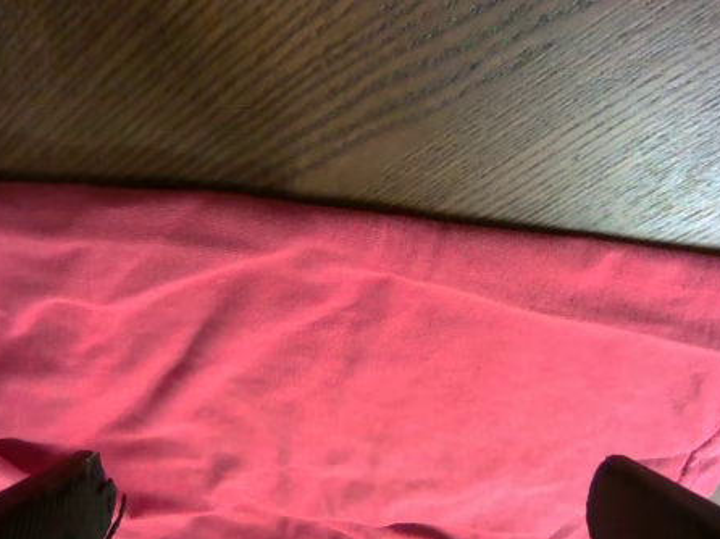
Is the gripper going to be short of the wrinkled cloth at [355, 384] even after moving 5 cm in the direction it points? Answer yes or no. -> yes
How far apart sideways are the gripper tips and the wrinkled cloth, and in what direction? Reply in plain English. -> 0.2 cm right or so.
